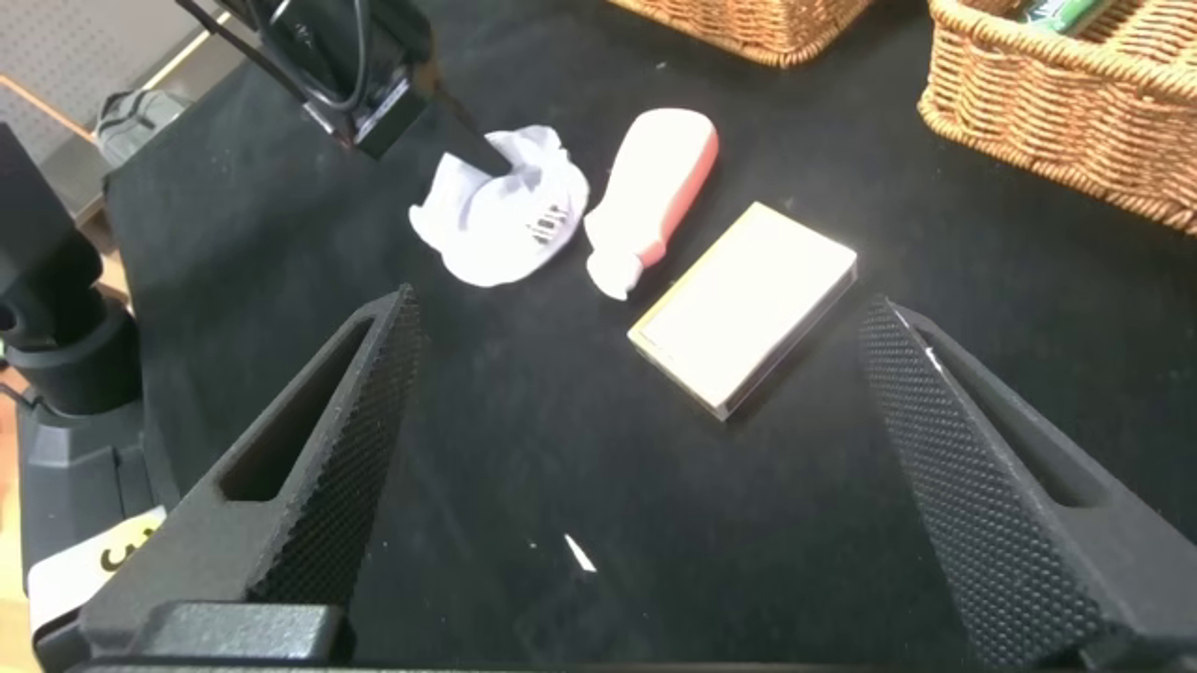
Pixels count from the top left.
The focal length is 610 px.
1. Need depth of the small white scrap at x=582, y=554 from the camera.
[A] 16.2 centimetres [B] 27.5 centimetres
B
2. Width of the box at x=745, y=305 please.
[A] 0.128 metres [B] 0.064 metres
B
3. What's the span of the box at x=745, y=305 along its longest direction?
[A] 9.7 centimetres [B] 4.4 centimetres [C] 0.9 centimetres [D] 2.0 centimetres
A
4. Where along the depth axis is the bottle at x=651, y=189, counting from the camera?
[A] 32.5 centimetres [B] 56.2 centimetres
A
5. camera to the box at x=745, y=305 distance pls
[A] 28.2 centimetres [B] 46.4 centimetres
A
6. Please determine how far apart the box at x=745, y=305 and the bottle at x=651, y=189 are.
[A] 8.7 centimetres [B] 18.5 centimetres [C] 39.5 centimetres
A
